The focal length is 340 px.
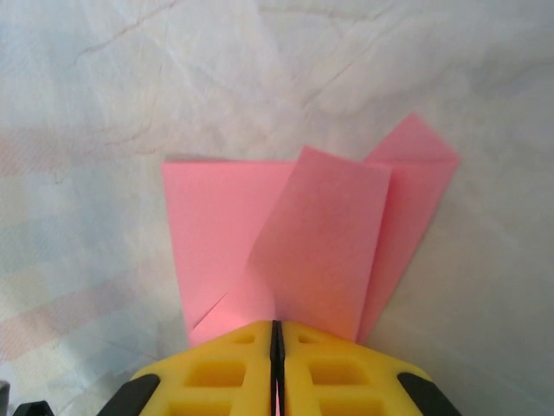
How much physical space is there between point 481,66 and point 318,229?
4.3 centimetres

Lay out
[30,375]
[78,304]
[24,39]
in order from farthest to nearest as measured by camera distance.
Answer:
[30,375], [78,304], [24,39]

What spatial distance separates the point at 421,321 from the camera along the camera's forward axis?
0.228 feet

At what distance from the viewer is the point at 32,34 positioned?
0.135 meters

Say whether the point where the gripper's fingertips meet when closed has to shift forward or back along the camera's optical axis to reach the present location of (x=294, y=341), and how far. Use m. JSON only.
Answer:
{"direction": "back", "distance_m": 0.017}

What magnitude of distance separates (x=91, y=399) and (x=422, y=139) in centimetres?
23.3

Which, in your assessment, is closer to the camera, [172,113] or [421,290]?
[421,290]

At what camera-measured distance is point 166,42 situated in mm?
93

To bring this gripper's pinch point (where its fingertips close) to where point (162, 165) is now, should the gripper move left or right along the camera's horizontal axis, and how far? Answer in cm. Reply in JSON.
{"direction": "left", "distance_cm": 3.6}

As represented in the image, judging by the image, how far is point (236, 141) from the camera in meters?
0.087

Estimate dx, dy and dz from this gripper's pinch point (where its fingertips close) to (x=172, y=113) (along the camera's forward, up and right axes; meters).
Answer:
(0.005, 0.063, -0.031)

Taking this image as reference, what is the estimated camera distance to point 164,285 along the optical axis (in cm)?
12.3

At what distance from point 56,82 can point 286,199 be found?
114 millimetres

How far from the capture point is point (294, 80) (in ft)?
0.240

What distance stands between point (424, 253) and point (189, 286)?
0.077m

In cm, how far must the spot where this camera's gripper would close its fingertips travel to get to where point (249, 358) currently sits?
2.5

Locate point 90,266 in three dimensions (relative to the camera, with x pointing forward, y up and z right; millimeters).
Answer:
(156, -26, -84)

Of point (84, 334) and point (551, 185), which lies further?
point (84, 334)

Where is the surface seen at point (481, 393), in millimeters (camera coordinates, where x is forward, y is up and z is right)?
(66, -36, 41)

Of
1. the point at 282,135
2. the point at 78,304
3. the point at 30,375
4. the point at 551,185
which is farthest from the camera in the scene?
the point at 30,375

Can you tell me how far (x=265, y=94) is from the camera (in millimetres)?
78

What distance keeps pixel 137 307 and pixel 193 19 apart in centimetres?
10.9

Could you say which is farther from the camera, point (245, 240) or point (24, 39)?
point (24, 39)

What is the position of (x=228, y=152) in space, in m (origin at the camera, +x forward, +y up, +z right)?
(0.089, 0.015, -0.011)

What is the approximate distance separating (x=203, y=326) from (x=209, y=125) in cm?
6.8

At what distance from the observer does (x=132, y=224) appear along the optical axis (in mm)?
126

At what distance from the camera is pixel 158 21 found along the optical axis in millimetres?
92
